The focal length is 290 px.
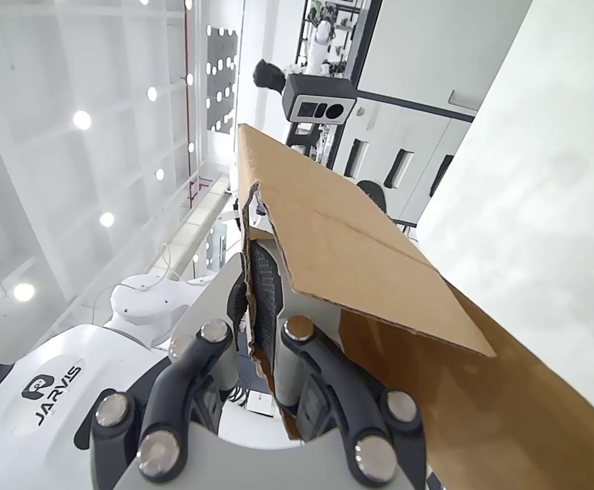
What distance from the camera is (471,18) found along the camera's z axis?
0.637 m

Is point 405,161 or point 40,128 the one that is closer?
point 405,161

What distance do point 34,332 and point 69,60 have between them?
3475mm

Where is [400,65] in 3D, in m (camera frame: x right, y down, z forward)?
(0.245, -0.432, 0.711)

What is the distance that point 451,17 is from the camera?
641 mm

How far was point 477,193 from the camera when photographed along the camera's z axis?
49.4 centimetres

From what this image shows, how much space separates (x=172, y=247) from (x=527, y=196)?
19.756ft

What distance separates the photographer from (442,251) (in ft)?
1.813

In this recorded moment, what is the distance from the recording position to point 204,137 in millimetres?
6518

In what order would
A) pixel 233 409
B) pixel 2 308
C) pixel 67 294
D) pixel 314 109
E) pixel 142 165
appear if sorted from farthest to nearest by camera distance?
pixel 142 165 → pixel 67 294 → pixel 2 308 → pixel 233 409 → pixel 314 109

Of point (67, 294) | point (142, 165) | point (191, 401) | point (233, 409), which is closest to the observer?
point (191, 401)

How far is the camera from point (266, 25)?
5523 millimetres

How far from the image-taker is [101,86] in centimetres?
387.0

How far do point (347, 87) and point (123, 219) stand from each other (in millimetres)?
5170

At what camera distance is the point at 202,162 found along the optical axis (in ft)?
22.182

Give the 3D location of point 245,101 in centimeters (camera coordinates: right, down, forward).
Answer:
(-110.8, -301.0, 604.9)

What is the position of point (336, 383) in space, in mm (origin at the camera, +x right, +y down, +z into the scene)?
(10, 35, 72)

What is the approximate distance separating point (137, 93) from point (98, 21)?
40.91 inches

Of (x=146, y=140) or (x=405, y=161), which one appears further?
(x=146, y=140)

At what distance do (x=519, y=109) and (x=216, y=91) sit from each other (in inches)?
270.60

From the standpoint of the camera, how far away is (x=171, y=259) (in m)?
5.480

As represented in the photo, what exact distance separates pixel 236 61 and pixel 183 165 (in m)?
2.418

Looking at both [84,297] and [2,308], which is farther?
[84,297]
